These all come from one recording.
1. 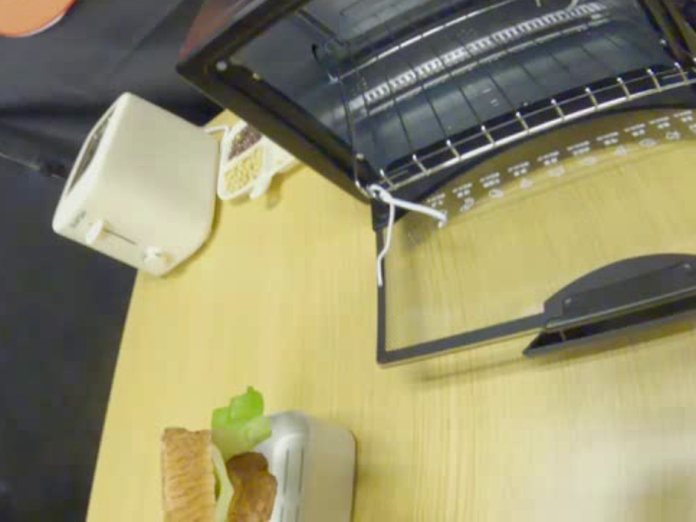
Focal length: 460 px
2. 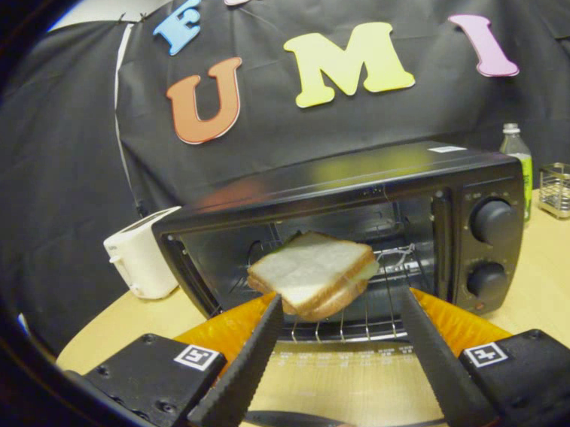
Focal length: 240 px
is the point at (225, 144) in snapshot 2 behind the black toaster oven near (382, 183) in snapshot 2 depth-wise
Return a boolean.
true
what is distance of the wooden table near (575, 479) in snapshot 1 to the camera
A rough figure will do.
about 19 cm
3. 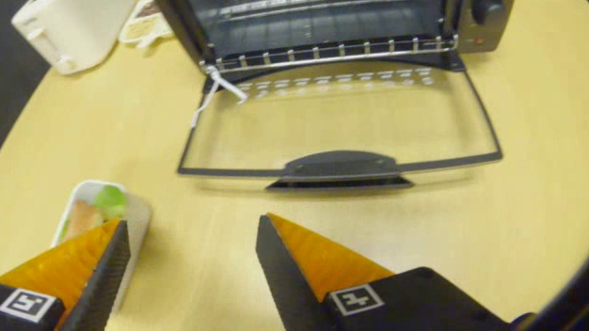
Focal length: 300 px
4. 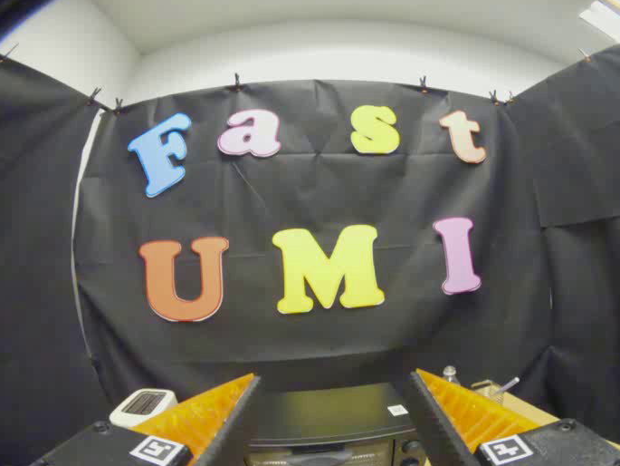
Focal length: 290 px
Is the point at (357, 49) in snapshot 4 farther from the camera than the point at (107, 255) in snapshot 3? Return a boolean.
true
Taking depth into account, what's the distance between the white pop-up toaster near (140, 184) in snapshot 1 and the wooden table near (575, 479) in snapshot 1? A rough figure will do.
about 45 cm
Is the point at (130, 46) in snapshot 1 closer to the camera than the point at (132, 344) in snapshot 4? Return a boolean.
true
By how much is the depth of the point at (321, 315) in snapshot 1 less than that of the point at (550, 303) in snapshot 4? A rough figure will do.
48 cm
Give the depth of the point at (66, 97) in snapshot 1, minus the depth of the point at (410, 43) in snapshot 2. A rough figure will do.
23 cm
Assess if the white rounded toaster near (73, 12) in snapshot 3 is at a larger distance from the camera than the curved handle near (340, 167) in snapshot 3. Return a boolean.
true
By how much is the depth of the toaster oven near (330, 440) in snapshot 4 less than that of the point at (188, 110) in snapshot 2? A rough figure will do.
38 cm
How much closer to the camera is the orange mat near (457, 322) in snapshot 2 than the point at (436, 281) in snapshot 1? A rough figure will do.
23 cm
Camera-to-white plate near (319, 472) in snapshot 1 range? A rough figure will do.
about 22 cm
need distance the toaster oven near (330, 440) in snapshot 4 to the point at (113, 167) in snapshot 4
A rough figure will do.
about 124 cm
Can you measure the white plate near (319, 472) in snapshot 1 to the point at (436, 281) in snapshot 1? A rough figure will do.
about 16 cm
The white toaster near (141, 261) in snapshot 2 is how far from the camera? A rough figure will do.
about 40 cm
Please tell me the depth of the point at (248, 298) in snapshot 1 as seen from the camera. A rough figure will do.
about 43 cm
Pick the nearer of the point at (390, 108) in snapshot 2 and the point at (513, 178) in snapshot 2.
the point at (513, 178) in snapshot 2
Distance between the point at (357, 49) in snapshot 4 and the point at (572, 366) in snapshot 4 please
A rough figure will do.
about 187 cm
